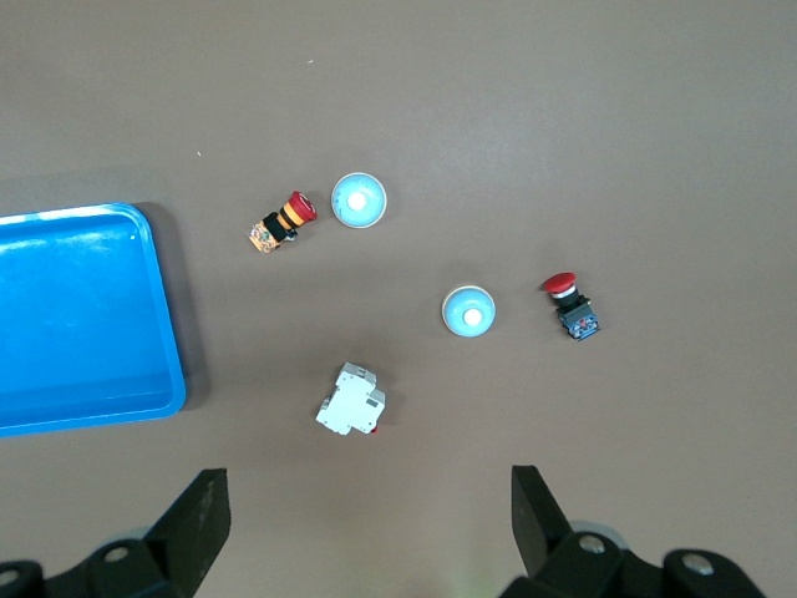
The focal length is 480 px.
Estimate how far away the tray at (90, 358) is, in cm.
58.8
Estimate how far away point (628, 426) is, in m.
0.627
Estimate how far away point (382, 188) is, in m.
0.565
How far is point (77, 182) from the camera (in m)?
0.566
